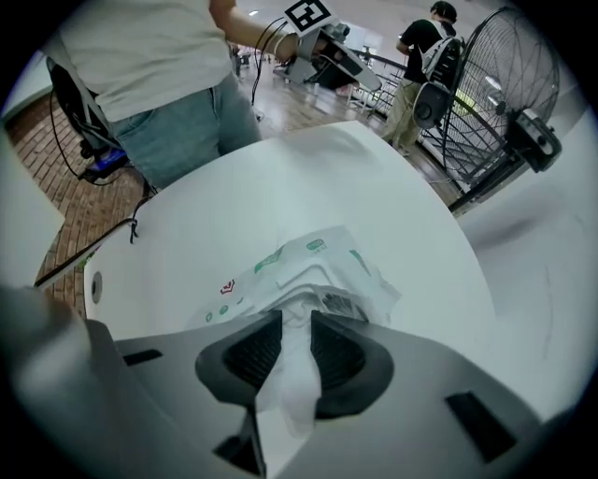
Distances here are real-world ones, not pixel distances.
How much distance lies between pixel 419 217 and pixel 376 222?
3.53 inches

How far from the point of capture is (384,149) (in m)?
0.240

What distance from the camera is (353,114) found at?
1616 mm

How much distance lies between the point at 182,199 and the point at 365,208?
0.902 ft

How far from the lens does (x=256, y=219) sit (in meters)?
0.170

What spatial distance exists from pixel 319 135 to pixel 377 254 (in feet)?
0.808

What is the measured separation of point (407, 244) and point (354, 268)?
0.124 m

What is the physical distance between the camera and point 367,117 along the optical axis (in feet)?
5.366

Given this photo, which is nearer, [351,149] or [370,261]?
[370,261]

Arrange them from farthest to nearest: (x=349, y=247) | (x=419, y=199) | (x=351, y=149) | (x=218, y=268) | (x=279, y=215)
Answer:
(x=351, y=149) → (x=419, y=199) → (x=279, y=215) → (x=218, y=268) → (x=349, y=247)

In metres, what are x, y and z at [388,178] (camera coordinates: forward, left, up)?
(0.209, -0.155, 0.111)

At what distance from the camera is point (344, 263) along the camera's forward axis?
109 millimetres

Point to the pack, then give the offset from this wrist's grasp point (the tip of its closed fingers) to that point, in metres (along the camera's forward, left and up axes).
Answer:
[281,267], offset (0.002, 0.006, 0.034)

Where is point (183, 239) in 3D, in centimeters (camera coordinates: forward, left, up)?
(15.7, 15.3, 0.3)

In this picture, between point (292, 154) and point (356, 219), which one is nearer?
point (356, 219)

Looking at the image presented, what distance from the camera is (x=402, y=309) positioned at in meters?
0.139

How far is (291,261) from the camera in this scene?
0.109 m

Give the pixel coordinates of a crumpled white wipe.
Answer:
[291,375]

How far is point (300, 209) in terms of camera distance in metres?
0.177
